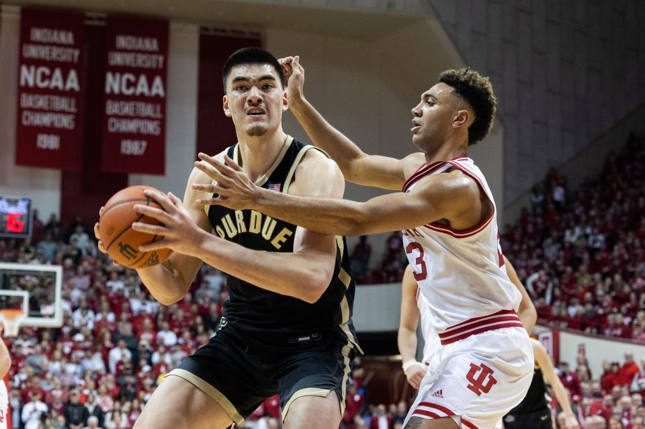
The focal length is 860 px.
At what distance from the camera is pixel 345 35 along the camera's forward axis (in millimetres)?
26422

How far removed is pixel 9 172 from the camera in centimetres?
2361

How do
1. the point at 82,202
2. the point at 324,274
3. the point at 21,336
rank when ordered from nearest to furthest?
the point at 324,274, the point at 21,336, the point at 82,202

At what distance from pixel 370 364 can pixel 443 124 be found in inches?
729

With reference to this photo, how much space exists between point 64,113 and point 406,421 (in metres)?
21.1

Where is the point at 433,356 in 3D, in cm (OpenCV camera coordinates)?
(79, 102, 616)

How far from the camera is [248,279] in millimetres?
3811

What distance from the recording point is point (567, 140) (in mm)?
26766

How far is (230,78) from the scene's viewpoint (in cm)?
467

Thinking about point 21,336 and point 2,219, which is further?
point 21,336

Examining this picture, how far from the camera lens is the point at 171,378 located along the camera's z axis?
4.56 metres

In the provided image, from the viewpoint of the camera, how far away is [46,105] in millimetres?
23578

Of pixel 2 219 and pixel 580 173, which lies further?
pixel 580 173

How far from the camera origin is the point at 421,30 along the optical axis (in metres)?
24.8

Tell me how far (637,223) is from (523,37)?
710 cm

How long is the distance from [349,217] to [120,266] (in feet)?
54.5

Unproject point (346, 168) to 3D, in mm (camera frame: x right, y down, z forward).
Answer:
(156, -303, 5602)

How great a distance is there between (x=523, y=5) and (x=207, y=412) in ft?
77.7

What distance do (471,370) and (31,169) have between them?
21.5 meters

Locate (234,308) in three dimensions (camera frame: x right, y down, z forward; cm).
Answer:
(-49, 52, 477)

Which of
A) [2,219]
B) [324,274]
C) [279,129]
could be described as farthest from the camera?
[2,219]

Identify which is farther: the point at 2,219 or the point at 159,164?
the point at 159,164

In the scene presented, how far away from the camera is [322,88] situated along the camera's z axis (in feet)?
86.8
